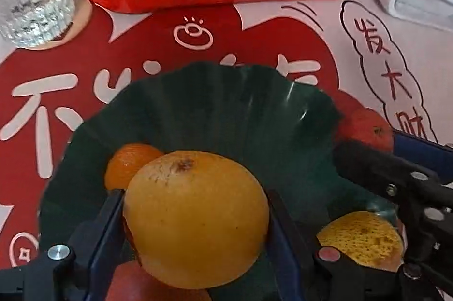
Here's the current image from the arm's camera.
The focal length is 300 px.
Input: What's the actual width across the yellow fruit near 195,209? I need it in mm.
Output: About 48 millimetres.
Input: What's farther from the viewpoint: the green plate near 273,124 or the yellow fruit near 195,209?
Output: The green plate.
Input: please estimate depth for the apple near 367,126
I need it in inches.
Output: About 5.1 inches.
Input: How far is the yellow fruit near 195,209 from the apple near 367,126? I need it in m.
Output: About 0.098 metres.
